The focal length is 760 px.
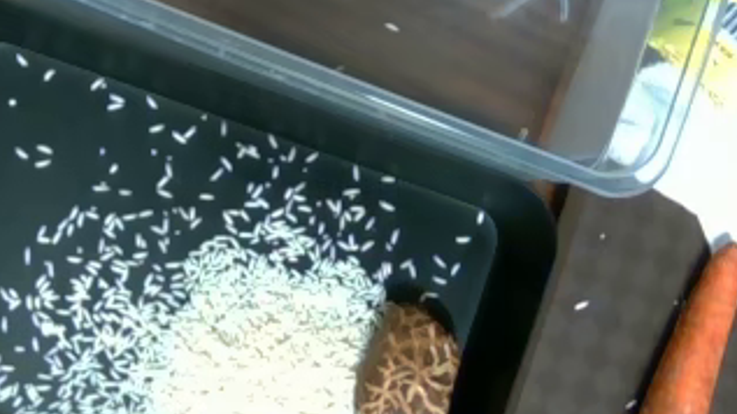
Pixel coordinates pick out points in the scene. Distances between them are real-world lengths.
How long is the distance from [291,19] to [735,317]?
0.250 m

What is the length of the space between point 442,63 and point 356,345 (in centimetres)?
13.4

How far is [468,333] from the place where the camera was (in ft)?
1.141

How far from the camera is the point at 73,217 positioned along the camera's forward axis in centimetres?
31.6

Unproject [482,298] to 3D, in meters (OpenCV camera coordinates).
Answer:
(0.050, 0.042, 0.350)

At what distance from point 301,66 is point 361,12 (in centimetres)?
11.4

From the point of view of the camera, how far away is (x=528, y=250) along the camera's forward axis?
0.342 metres

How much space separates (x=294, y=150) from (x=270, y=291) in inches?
2.51

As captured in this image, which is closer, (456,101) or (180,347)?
(180,347)

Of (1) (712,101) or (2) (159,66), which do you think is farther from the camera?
(1) (712,101)

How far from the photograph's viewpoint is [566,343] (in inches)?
14.06

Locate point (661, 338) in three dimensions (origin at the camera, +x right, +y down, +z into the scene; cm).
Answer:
(13.5, 6.2, 36.6)

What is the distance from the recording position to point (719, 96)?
13.85 inches

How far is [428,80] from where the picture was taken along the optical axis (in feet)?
1.151

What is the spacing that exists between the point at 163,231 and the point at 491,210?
147 millimetres

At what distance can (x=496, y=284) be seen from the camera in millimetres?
348

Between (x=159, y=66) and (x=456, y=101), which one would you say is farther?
(x=456, y=101)

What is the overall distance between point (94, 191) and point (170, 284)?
0.172 feet

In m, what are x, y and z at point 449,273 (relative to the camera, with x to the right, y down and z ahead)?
(0.036, 0.030, 0.348)

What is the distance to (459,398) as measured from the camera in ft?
1.117

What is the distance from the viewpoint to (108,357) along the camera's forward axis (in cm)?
31.5
